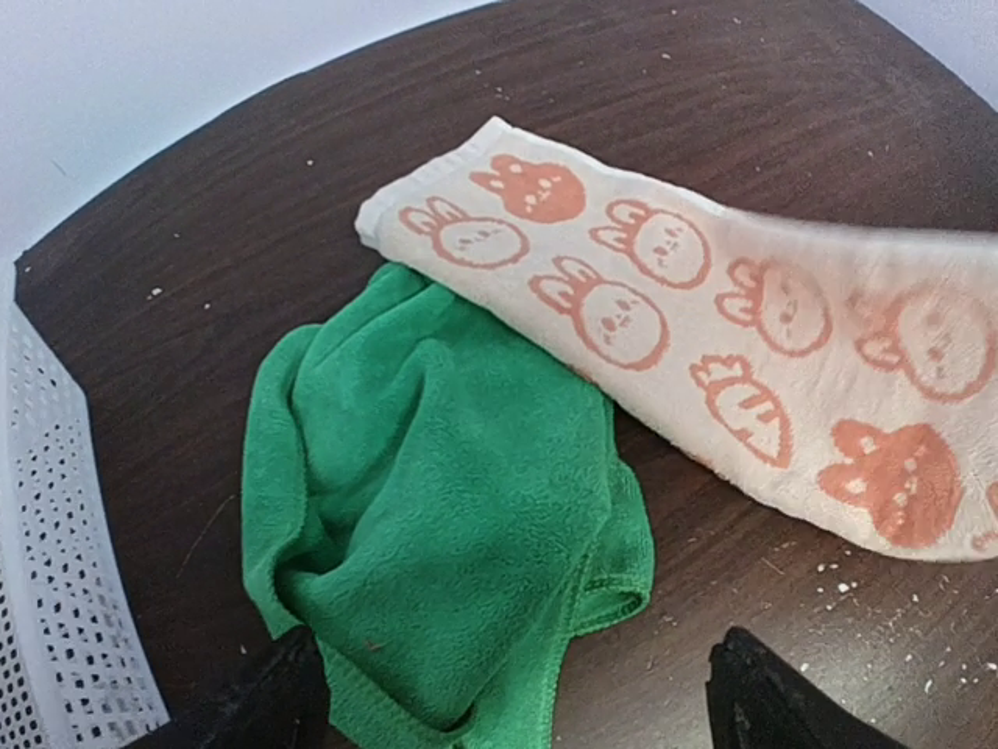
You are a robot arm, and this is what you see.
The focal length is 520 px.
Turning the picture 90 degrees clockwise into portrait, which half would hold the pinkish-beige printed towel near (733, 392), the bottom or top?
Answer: Bottom
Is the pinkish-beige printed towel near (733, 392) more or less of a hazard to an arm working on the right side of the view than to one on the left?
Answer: More
